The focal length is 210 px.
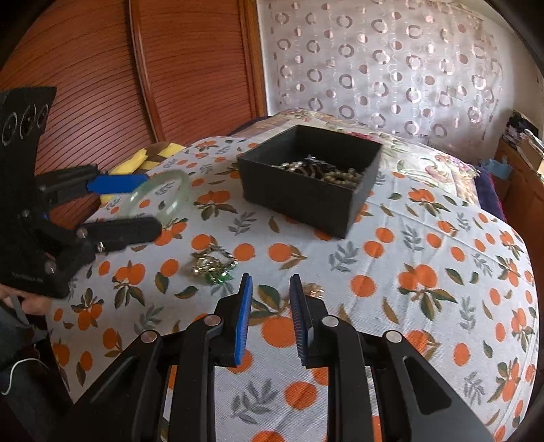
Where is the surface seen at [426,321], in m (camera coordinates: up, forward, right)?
(-0.074, 0.123, 0.126)

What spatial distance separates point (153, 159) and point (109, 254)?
0.44m

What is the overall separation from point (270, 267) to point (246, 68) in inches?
52.74

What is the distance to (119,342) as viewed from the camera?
5.08 inches

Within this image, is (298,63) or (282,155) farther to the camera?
(298,63)

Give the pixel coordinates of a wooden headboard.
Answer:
(135, 68)

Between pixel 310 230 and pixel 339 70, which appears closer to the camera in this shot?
pixel 310 230

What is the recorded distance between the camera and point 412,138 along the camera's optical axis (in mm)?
1521

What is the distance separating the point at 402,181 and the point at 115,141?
37.54 inches

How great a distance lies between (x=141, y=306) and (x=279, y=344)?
5.04 inches

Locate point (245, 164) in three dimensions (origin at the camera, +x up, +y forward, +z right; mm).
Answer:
(67, 207, -26)

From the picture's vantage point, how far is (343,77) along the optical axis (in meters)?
1.50

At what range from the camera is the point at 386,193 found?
0.24 metres

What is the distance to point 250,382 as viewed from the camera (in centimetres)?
11.2

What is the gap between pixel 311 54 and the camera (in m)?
1.48

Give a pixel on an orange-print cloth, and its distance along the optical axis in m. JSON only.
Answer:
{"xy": [408, 238], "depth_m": 0.185}

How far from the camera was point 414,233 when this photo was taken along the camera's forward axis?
0.19m

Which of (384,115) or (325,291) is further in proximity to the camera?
(384,115)

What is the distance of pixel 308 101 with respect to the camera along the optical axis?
1873 millimetres
